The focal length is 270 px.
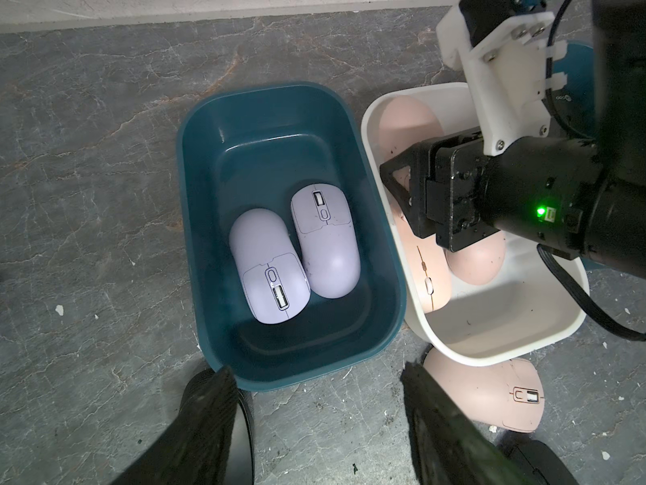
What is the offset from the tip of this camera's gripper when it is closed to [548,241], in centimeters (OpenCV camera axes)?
(12.3, -4.7, 5.1)

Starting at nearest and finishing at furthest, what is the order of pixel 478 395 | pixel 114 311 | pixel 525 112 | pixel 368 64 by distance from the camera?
pixel 525 112 → pixel 478 395 → pixel 114 311 → pixel 368 64

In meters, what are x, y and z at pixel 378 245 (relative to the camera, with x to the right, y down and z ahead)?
(0.050, 0.002, 0.244)

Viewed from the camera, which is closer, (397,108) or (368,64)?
(397,108)

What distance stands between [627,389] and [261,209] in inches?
16.33

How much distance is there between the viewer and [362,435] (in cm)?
25.5

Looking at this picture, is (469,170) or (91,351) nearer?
(469,170)

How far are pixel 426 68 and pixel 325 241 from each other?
11.34 inches

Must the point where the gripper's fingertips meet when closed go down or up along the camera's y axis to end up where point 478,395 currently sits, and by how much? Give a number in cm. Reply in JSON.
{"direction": "down", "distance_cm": 7.7}

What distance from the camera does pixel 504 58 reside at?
6.07 inches

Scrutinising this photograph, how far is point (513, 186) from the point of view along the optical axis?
0.15 meters

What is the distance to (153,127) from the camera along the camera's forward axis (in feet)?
1.02

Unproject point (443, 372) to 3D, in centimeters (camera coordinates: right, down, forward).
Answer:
(10.9, 10.9, 25.1)

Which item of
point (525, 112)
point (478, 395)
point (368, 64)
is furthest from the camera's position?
point (368, 64)

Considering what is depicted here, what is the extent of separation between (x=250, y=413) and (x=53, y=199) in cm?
28.9

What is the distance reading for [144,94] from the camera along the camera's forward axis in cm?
32.0

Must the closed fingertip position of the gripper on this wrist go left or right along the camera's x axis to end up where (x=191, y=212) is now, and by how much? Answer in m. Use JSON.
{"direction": "left", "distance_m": 0.112}

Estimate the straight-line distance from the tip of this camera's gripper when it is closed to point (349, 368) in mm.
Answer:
185

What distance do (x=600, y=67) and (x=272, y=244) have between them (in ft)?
0.73

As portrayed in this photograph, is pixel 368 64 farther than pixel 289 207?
Yes

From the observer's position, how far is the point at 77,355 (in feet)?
0.82

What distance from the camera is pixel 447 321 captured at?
27.9cm

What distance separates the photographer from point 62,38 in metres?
0.33

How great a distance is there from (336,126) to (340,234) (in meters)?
0.11

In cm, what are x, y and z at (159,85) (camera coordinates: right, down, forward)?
(-20.2, -18.2, 32.5)

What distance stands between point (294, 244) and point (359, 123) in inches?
6.57

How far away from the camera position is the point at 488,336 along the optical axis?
0.867ft
